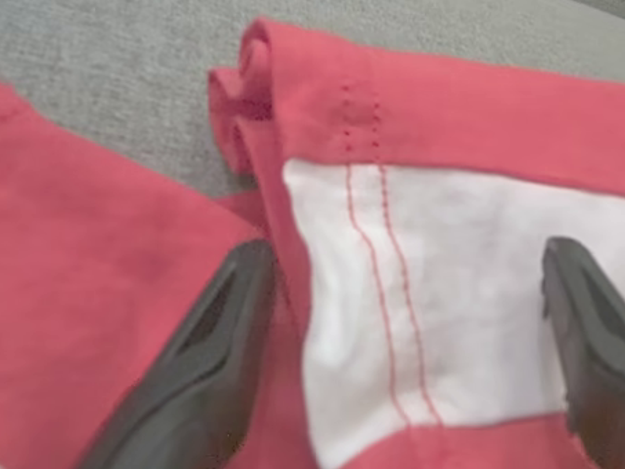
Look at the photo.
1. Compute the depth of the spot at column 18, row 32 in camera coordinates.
5.7 inches
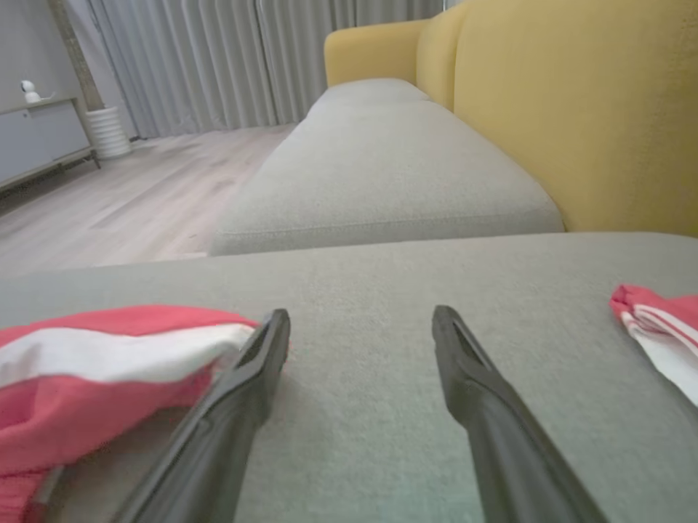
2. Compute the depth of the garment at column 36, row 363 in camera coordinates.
6.2 inches
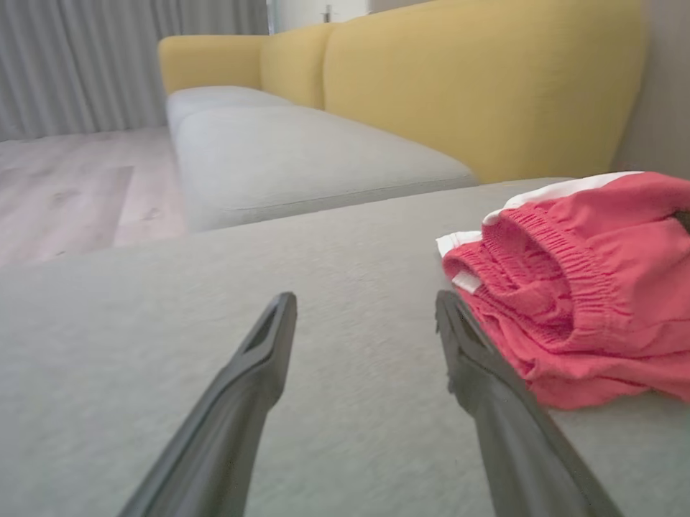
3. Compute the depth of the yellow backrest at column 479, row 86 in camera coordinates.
29.0 inches
